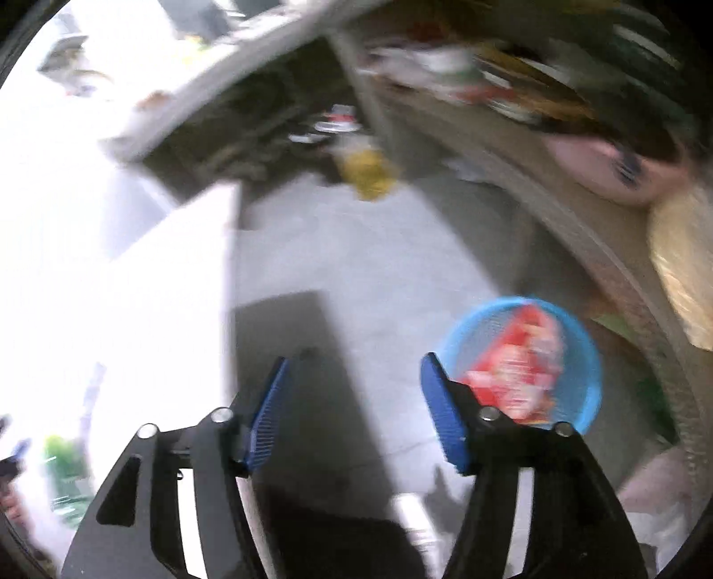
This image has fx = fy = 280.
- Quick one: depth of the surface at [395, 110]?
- approx. 732 millimetres
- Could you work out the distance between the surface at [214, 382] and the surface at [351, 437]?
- approx. 515 millimetres
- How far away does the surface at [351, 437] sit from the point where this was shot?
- approx. 592 millimetres
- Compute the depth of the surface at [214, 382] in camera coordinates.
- approx. 167 millimetres
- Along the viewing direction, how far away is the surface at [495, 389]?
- approx. 304 millimetres
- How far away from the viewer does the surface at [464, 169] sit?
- approx. 909 millimetres
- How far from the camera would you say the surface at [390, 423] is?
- approx. 577 millimetres
